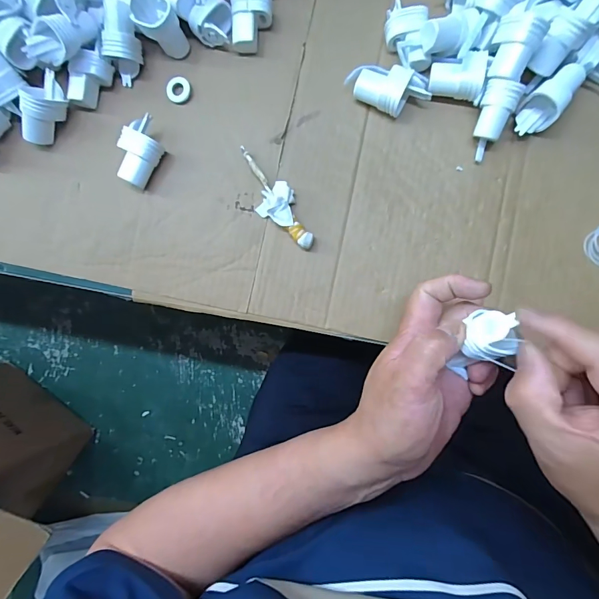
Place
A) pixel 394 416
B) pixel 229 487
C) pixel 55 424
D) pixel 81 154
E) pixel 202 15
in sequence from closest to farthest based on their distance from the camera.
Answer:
1. pixel 394 416
2. pixel 229 487
3. pixel 202 15
4. pixel 81 154
5. pixel 55 424

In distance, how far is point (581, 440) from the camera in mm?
202

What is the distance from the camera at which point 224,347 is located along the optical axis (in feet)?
3.551

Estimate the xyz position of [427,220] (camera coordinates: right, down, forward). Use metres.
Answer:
(0.114, -0.071, 0.340)

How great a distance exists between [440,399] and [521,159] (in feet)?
0.772

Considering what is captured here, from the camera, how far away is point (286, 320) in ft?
1.136

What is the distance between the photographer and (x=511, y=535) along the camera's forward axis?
318mm

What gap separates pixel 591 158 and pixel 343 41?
243mm

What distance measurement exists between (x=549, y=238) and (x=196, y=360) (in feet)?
3.075

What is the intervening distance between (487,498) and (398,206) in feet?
0.895

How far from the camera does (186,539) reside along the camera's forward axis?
297mm

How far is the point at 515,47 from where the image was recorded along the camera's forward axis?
29.4 cm

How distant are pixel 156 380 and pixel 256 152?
0.912 meters

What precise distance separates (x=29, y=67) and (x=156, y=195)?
6.42 inches

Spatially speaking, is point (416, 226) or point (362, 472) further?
point (416, 226)

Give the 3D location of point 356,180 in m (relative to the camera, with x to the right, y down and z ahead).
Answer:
(0.052, -0.109, 0.348)

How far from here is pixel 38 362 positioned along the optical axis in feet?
3.659

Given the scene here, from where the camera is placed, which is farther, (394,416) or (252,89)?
(252,89)

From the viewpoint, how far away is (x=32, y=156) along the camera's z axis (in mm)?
368

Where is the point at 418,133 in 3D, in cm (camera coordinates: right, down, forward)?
(10.8, -15.0, 34.5)

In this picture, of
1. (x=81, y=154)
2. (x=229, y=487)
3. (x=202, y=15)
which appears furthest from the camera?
(x=81, y=154)

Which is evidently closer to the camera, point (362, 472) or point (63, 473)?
point (362, 472)

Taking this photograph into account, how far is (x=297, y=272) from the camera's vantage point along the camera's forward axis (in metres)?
0.346
